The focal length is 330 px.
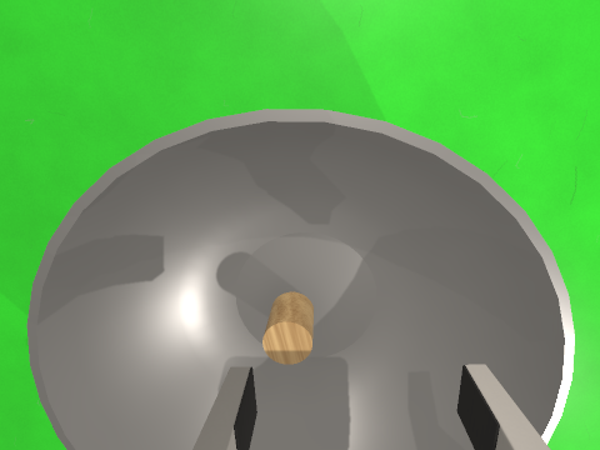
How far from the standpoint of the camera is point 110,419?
0.445 ft

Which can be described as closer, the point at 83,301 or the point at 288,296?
the point at 83,301

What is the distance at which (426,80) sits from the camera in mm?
137

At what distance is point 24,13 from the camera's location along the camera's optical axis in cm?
14.1

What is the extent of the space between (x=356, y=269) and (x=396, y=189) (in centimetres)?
5.1

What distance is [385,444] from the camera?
0.508 ft

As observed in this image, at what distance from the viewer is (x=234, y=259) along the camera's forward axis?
0.527 feet

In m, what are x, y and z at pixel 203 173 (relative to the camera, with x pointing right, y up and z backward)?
(-0.034, 0.018, -0.118)

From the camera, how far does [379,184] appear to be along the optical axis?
12.5cm

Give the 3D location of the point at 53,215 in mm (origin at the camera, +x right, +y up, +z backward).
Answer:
(-119, 5, -166)

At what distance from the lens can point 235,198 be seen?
0.455ft

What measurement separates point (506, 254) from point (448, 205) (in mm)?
24

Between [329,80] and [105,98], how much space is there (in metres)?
0.097

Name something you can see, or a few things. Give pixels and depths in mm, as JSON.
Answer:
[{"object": "cylinder", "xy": [289, 329], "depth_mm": 141}, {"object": "bowl", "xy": [324, 233], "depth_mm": 155}]

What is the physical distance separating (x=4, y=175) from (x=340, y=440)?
0.204 m

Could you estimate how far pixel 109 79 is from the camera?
0.146 meters
